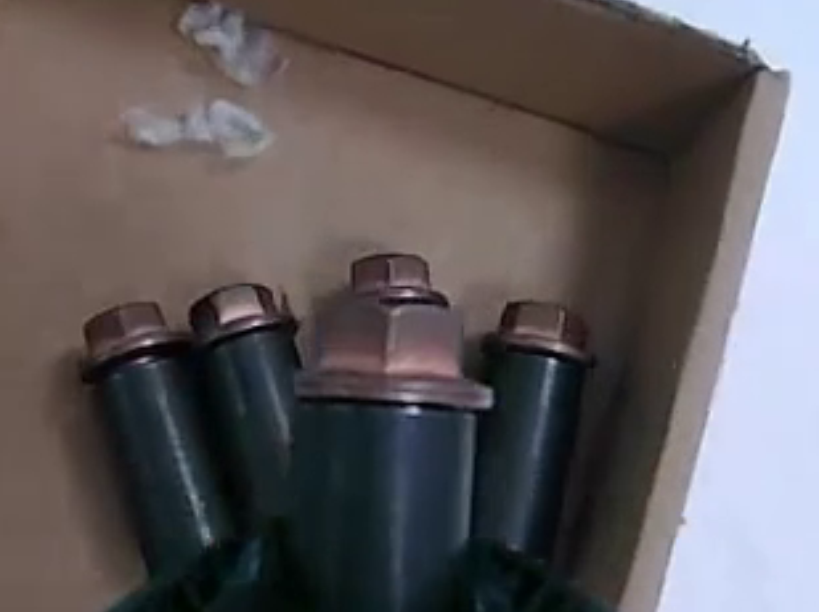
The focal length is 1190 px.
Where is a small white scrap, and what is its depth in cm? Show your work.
Pixel: (247, 51)
Edges: (192, 2), (270, 75)
Size in the image = √((270 - 192)² + (75 - 2)²) = 107 px
True size ≈ 2.1 cm
Depth = focal length · true size / size in the image = 1190 · 2.1 / 107 = 23.4 cm
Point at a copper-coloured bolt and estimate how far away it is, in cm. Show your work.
Pixel: (398, 274)
Edges: (350, 273), (429, 280)
Size in the image = √((429 - 350)² + (280 - 273)²) = 79 px
True size ≈ 1.5 cm
Depth = focal length · true size / size in the image = 1190 · 1.5 / 79 = 22.6 cm
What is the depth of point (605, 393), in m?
0.219
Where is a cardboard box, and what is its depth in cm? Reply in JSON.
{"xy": [481, 115], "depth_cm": 23.6}
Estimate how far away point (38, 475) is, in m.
0.217
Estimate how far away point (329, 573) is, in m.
0.123
